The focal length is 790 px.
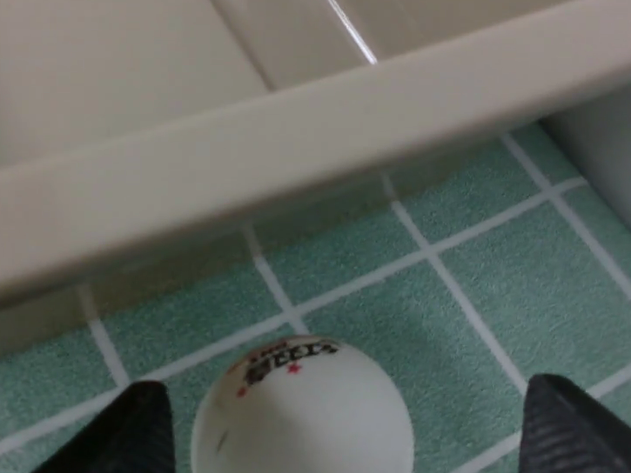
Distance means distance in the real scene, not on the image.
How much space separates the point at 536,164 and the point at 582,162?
1.4 centimetres

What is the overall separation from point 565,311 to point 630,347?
17mm

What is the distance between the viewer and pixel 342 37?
0.22m

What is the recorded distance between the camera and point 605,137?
214 mm

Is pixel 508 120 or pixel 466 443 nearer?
pixel 508 120

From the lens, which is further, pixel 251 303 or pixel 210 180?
pixel 251 303

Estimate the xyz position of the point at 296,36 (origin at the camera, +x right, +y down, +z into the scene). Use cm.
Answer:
(-0.5, -5.4, 21.3)

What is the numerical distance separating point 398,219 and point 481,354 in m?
0.04

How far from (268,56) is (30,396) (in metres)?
0.10

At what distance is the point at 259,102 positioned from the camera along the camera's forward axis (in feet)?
0.28

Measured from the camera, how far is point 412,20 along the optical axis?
0.22 m

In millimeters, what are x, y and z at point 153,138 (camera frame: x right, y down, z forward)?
(-16, -10, 80)

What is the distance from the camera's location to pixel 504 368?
6.91 inches

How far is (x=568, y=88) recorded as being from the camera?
0.10m

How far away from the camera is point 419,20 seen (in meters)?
0.22

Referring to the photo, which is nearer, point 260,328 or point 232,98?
point 260,328

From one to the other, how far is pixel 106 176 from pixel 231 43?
13.9 centimetres

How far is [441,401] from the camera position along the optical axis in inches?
6.64

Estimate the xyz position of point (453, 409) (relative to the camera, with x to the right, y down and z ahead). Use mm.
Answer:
(29, 37, 168)

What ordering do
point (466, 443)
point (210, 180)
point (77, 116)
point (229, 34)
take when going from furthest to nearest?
point (229, 34) → point (77, 116) → point (466, 443) → point (210, 180)

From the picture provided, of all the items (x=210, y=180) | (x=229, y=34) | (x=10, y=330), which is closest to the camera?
(x=210, y=180)

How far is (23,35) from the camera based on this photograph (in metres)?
0.20

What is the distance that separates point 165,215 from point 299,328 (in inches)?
3.85
